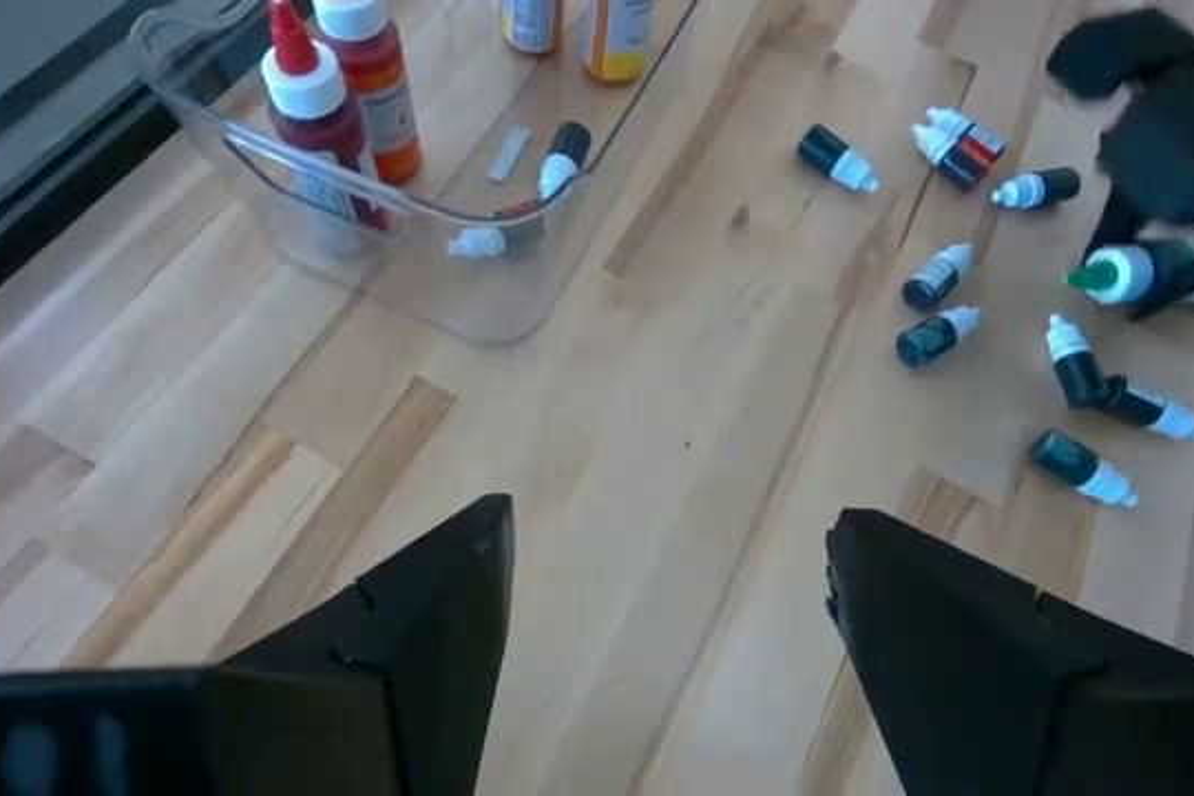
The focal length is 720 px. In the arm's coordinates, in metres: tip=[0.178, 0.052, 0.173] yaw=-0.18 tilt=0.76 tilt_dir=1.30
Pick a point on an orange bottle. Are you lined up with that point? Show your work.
Orange bottle: pixel (394, 120)
Going straight down, the gripper lands at: (599, 645)
Error right in the image ≈ -0.099 m
Error up in the image ≈ 0.224 m
Image right, in the arm's axes = (cos(yaw), sin(yaw)) = (cos(-0.18), sin(-0.18)) = (0.984, -0.179)
Image up, in the arm's axes = (-sin(yaw), cos(yaw)) = (0.179, 0.984)
Move = error right * image right + error up * image up = -0.099 * (0.984, -0.179) + 0.224 * (0.179, 0.984) = (-0.057, 0.238) m
New position = tip + move = (0.178, 0.052) + (-0.057, 0.238) = (0.121, 0.290) m
Length of the move = sqrt((-0.057)^2 + 0.238^2) = 0.245 m
Lined up (within 0.02 m)? 0.245 >= 0.02, so no
